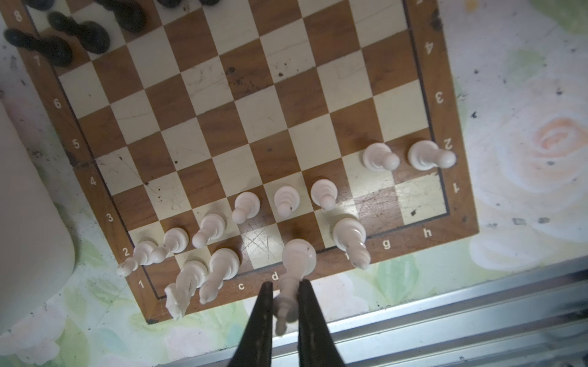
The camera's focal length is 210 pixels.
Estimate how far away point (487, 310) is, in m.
0.153
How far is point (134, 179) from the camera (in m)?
0.138
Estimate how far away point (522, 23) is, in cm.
11.9
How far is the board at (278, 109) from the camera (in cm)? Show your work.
True size ≈ 24.0 cm
Opposite edges: (71, 163), (449, 65)
Apparent size = √((449 − 71)² + (163 − 65)²) = 390 px
Depth = focal length × true size / apparent size = 210 × 24.0 / 390 = 12.9 cm
